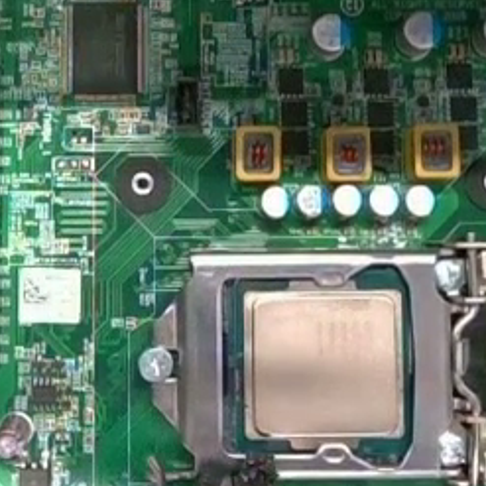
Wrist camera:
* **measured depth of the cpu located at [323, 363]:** 15.9 centimeters.
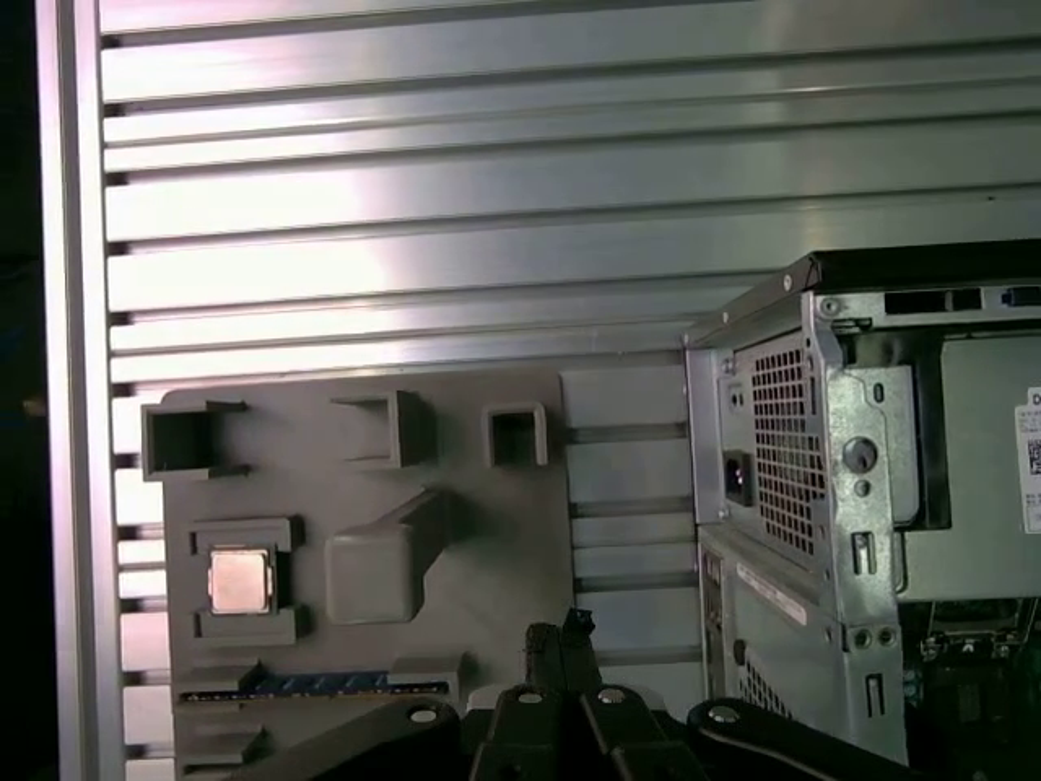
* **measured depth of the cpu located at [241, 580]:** 33.4 centimeters.
